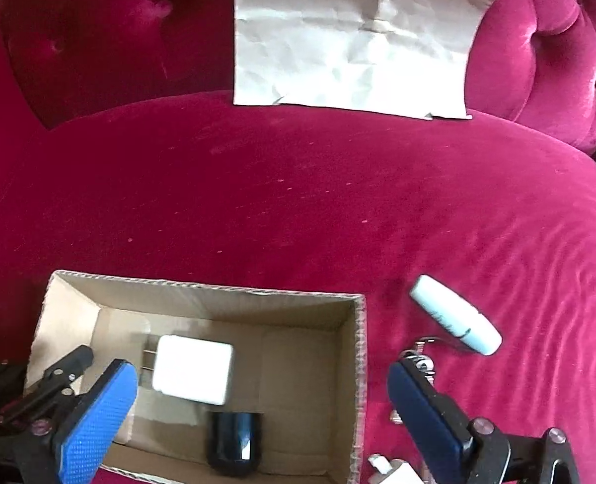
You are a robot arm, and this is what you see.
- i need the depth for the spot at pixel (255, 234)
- Roughly 25.6 centimeters.
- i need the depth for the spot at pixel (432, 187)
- Roughly 28.6 centimeters.
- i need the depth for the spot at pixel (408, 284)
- Roughly 23.9 centimeters.
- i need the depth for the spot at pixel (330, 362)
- Roughly 20.5 centimeters.
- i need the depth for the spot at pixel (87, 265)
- Roughly 23.7 centimeters.
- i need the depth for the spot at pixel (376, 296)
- Roughly 23.4 centimeters.
